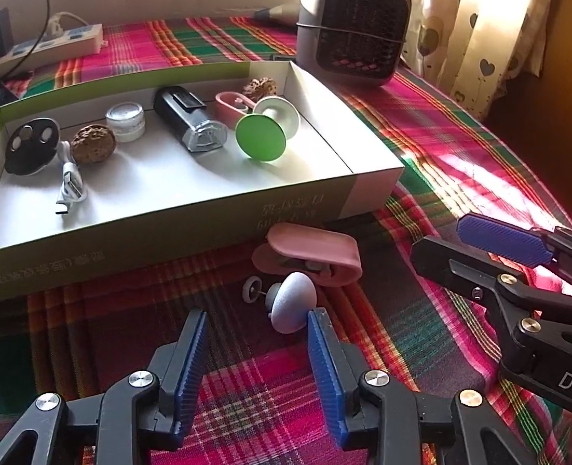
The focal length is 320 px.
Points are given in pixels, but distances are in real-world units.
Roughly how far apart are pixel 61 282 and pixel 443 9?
58.3cm

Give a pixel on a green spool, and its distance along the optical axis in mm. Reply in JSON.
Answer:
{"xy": [264, 131], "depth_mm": 186}

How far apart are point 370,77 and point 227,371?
0.32 meters

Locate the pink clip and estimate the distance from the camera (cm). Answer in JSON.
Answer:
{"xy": [312, 254], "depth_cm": 13.6}

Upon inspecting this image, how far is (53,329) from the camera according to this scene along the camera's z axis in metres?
0.11

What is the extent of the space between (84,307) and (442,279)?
158mm

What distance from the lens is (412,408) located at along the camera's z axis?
66 millimetres

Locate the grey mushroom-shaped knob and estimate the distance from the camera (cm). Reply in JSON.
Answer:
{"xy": [293, 301], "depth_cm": 12.1}

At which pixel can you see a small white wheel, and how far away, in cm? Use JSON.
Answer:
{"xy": [255, 287], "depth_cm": 14.2}

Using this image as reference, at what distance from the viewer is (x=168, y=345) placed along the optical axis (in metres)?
0.09

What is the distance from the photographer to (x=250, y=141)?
193 mm

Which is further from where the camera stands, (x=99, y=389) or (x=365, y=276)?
(x=365, y=276)

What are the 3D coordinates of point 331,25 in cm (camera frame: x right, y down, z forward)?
(4.8, -19.8, 26.0)

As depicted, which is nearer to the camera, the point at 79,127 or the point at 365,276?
the point at 365,276

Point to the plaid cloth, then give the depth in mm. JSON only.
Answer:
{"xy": [258, 428], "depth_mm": 106}

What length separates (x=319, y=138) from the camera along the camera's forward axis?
0.766 feet

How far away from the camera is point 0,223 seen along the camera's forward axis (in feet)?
0.43

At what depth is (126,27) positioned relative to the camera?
377mm

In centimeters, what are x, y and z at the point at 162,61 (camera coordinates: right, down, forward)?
(-13.1, -18.8, 29.5)

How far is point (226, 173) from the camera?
0.623 ft

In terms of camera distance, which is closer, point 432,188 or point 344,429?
point 344,429

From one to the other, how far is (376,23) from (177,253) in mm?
290
